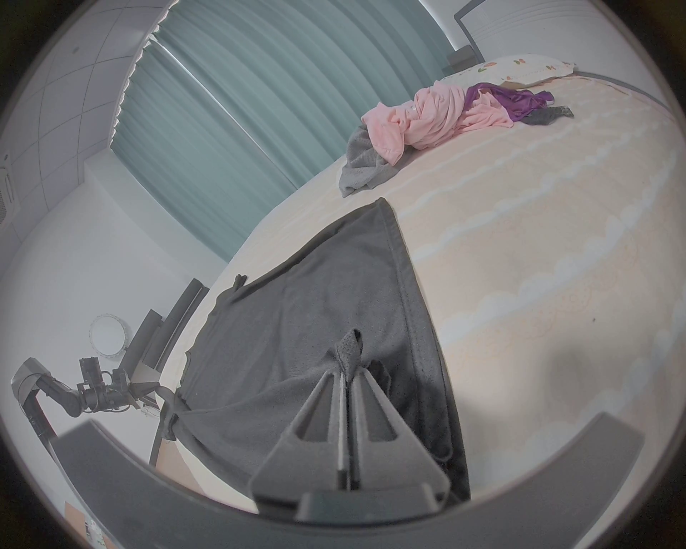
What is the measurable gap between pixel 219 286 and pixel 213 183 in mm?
1580

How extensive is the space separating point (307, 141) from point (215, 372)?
5.225ft

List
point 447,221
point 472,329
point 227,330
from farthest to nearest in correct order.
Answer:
point 227,330
point 447,221
point 472,329

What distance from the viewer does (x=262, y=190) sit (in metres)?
1.627

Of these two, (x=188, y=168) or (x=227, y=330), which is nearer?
(x=227, y=330)

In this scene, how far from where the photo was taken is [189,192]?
1.676m

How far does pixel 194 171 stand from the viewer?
4.864ft

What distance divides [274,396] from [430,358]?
5.16 inches

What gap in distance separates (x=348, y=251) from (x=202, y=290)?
2.544 meters

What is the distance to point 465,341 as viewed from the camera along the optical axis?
9.0 centimetres

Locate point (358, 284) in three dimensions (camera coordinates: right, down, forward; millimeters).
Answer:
(15, 9, 174)

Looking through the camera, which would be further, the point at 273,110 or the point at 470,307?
the point at 273,110

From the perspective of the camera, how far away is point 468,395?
0.072 m

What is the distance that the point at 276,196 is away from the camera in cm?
166.1

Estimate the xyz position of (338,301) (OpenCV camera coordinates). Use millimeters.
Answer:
(-4, 26, 176)

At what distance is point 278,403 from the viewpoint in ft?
0.440

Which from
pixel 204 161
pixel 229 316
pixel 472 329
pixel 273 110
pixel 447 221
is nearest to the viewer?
pixel 472 329

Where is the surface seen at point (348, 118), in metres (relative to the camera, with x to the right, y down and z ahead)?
(0.046, -1.150, 1.121)

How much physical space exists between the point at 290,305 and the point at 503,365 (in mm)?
216

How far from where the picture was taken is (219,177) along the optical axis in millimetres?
1542

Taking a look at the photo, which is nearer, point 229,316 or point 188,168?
point 229,316

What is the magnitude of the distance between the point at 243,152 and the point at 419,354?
193.7cm

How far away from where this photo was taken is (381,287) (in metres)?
0.153
